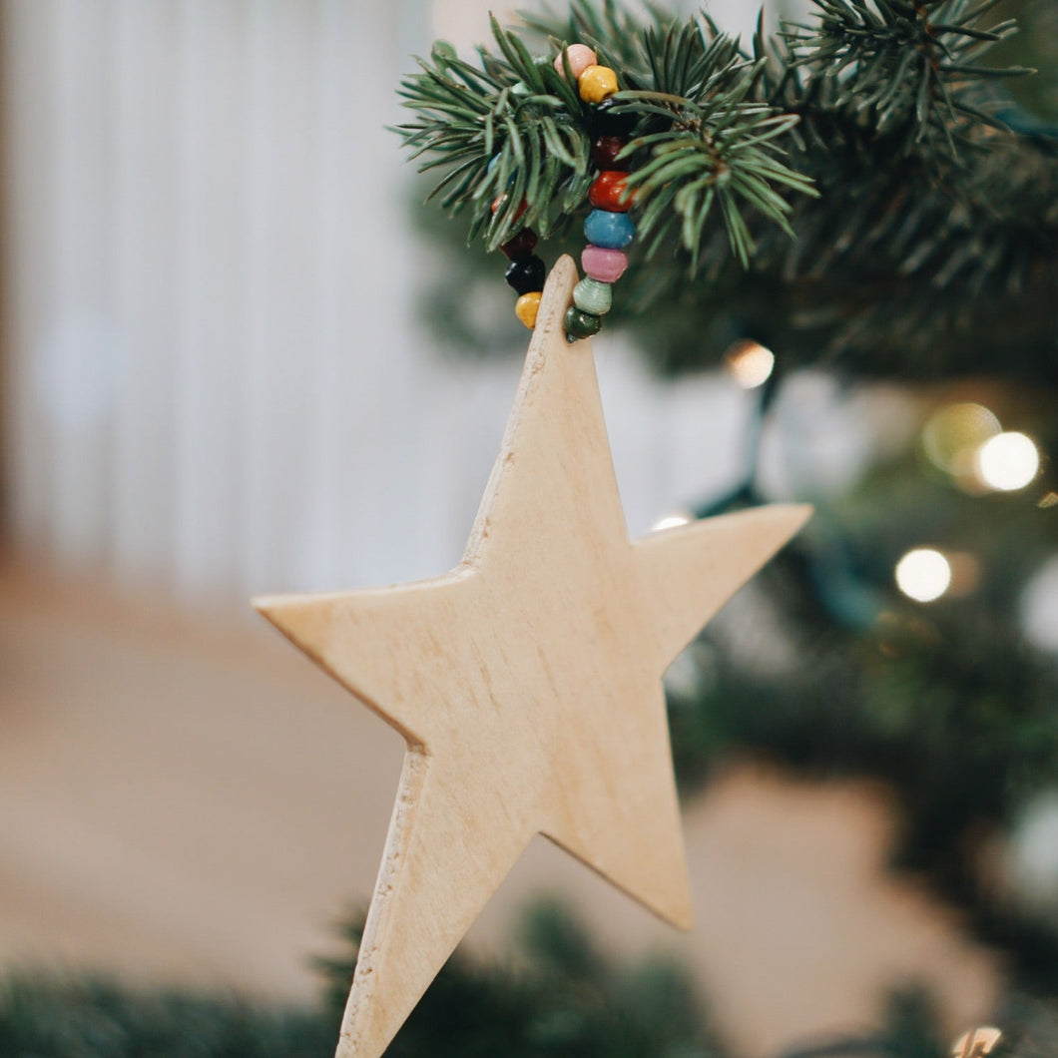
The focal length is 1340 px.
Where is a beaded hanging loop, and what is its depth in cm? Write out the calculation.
Pixel: (598, 223)
Edges: (566, 338), (596, 55)
Span in the image = √((596 − 566)² + (338 − 55)²) = 285 px
True span ≈ 4.1 cm
Distance = focal length × true span ÷ span in the image = 1340 × 4.1 ÷ 285 = 19.3 cm
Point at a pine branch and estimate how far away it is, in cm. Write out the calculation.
Pixel: (556, 130)
Edges: (400, 127), (809, 181)
Span in the image = √((809 − 400)² + (181 − 127)²) = 413 px
True span ≈ 5.8 cm
Distance = focal length × true span ÷ span in the image = 1340 × 5.8 ÷ 413 = 18.8 cm
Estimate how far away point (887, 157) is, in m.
0.23
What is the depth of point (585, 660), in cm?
20.6
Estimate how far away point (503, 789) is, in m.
0.20
